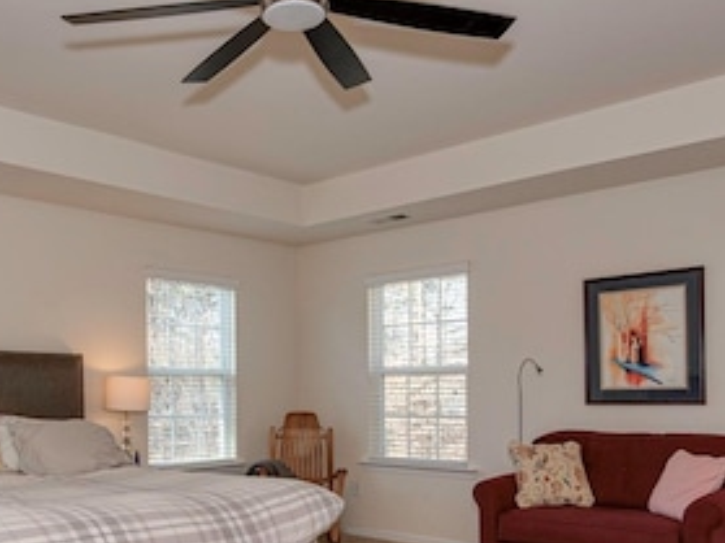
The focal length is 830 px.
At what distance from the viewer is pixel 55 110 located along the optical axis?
4.69 metres

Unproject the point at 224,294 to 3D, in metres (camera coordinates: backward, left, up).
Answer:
(-6.69, 1.13, -0.20)

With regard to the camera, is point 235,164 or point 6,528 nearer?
point 6,528

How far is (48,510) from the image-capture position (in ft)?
9.68

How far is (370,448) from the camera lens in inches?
263

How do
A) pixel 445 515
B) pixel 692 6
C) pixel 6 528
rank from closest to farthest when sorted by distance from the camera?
pixel 6 528 → pixel 692 6 → pixel 445 515

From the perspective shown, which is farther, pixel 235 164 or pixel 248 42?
pixel 235 164

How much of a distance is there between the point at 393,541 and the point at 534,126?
3.23 m

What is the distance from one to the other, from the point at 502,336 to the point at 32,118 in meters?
3.44

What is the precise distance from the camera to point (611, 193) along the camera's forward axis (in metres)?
5.74

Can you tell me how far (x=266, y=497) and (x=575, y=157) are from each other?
109 inches

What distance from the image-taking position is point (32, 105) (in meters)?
4.59

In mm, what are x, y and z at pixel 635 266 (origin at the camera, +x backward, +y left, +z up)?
(-5581, -1675, -9)

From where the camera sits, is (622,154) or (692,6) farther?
(622,154)

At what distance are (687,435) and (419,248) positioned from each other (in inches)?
93.9

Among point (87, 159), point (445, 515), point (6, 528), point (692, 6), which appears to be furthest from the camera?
point (445, 515)

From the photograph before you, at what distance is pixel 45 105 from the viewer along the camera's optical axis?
4598 millimetres

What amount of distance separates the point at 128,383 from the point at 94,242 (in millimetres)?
1054

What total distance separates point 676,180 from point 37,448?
412 cm

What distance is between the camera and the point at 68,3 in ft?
11.4

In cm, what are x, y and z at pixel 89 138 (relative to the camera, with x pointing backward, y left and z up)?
(-504, 166, 78)

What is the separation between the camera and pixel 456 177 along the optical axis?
5685 millimetres

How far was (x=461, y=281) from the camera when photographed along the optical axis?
6.38m
